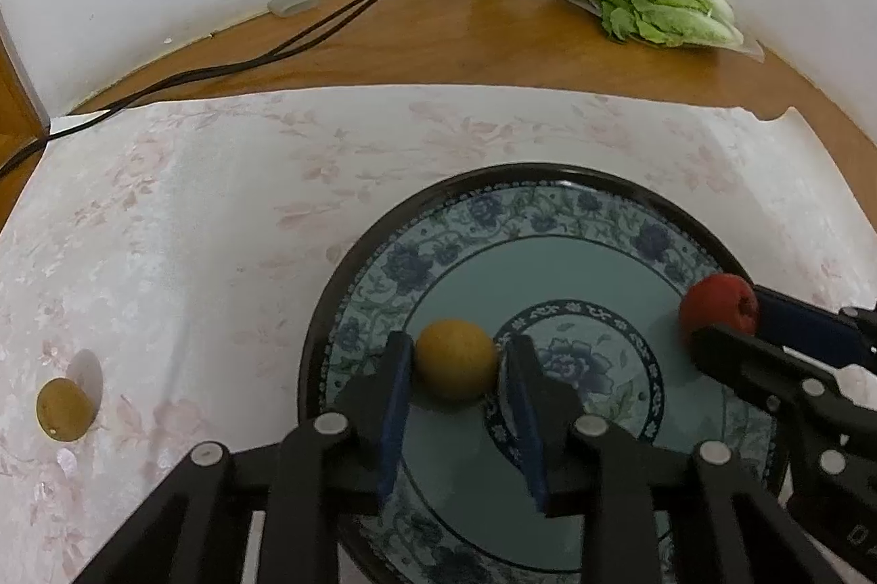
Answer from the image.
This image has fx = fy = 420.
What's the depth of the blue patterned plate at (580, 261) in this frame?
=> 0.157 metres
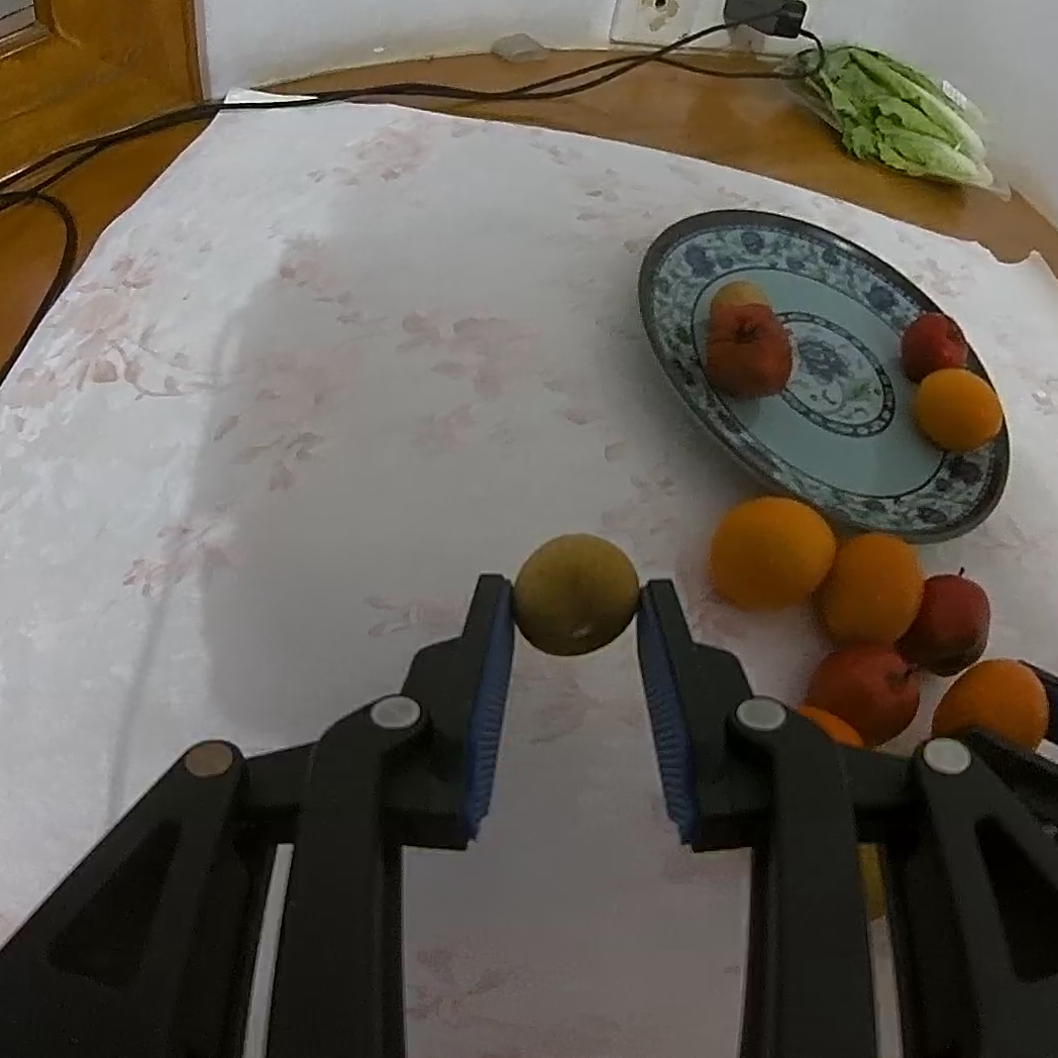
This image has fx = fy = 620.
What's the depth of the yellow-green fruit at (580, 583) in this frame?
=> 0.111 metres
